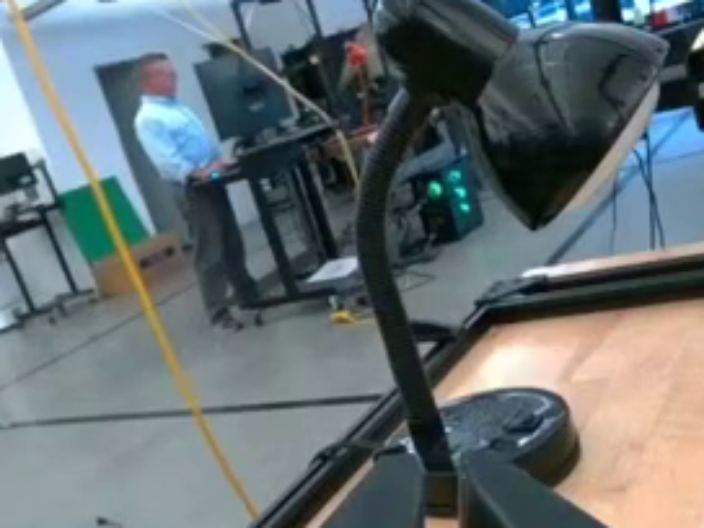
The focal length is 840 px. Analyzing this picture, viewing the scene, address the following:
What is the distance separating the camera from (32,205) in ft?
19.12

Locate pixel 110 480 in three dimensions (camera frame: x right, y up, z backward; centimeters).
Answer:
(-92.1, -82.5, -313.4)

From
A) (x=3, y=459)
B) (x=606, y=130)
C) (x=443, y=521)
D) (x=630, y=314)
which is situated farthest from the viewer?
(x=3, y=459)

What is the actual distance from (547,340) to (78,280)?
584.8 cm

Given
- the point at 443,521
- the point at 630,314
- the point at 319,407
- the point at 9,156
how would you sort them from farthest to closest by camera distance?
the point at 9,156
the point at 319,407
the point at 630,314
the point at 443,521

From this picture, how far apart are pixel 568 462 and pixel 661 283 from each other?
0.981 feet

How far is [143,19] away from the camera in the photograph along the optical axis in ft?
19.48

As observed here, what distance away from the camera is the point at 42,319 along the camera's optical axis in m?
6.29

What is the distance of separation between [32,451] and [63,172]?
2802 mm

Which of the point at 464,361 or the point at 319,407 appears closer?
the point at 464,361

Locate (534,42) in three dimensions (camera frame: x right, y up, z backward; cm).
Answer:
(10.1, 12.1, -47.4)

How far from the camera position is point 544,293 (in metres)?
0.83

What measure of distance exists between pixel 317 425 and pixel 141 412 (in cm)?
116.7

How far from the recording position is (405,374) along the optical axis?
0.55m

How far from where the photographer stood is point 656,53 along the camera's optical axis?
0.46 metres

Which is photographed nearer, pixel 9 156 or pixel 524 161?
pixel 524 161

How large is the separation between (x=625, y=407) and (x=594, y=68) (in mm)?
237

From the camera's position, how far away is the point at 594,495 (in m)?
0.47

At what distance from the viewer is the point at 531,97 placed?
467 millimetres

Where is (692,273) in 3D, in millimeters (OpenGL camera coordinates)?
(305, -9, -750)

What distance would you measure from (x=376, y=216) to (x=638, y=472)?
22.0 cm

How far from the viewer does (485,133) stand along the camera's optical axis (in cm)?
48.2
